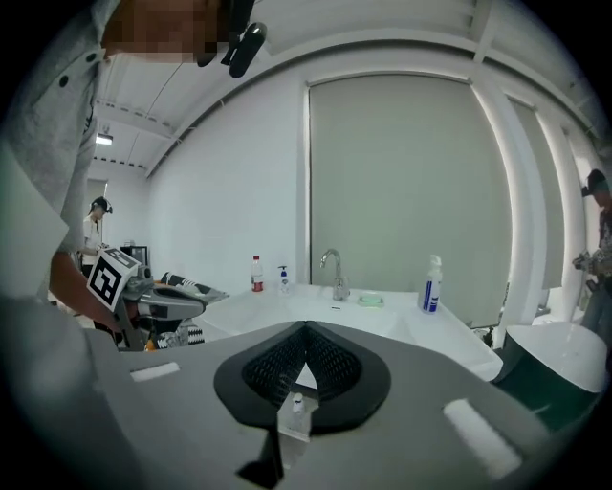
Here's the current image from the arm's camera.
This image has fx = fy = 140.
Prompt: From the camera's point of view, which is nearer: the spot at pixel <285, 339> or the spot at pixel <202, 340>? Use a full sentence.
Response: Comparing the spot at pixel <285, 339> with the spot at pixel <202, 340>, the nearer to the camera is the spot at pixel <285, 339>.

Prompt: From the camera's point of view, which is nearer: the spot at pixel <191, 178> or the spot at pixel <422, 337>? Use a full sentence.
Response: Comparing the spot at pixel <191, 178> with the spot at pixel <422, 337>, the nearer to the camera is the spot at pixel <422, 337>.

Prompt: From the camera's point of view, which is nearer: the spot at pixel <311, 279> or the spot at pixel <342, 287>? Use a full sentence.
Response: Comparing the spot at pixel <311, 279> with the spot at pixel <342, 287>, the nearer to the camera is the spot at pixel <342, 287>.

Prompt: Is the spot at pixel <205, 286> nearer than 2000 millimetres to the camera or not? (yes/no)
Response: yes

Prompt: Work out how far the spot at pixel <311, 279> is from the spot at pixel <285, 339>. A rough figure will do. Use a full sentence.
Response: Measured in 3D, the distance from the spot at pixel <311, 279> to the spot at pixel <285, 339> is 944 millimetres.

